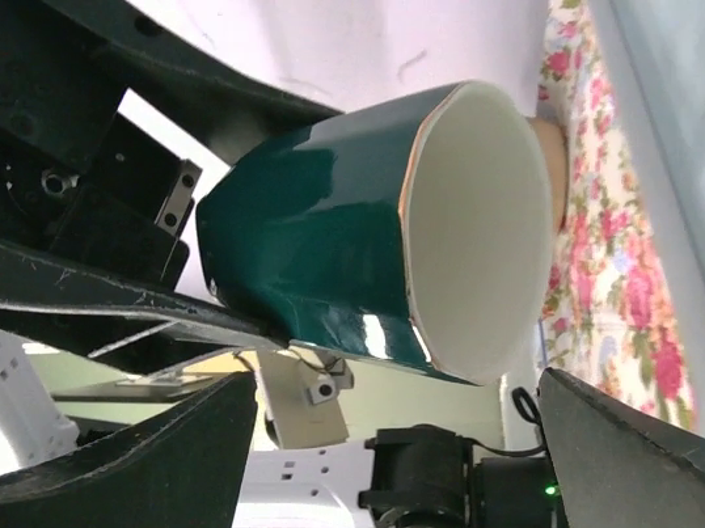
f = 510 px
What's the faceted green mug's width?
2.8in.
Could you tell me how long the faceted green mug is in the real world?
4.3in.
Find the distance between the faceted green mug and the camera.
4.6in.
